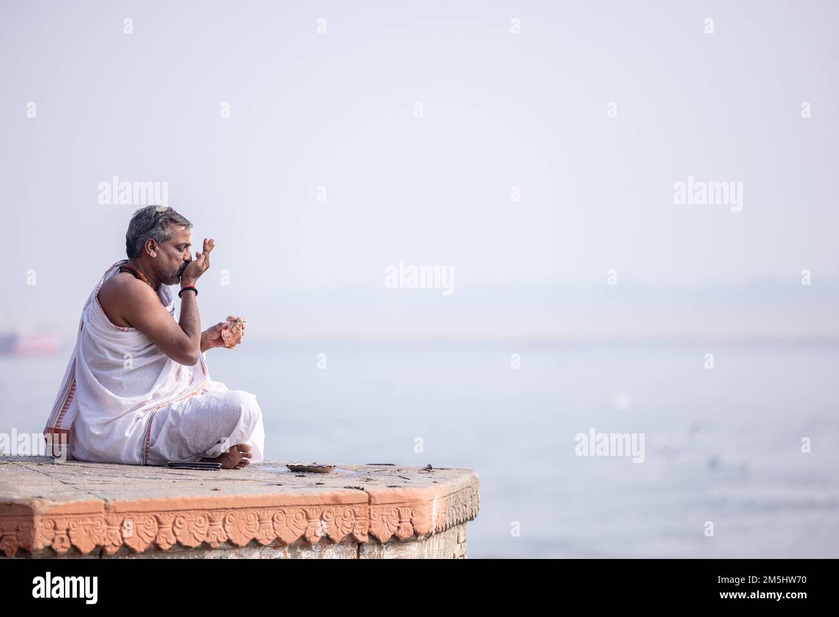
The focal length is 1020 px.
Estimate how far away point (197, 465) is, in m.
4.87
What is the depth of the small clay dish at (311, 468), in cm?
498.4
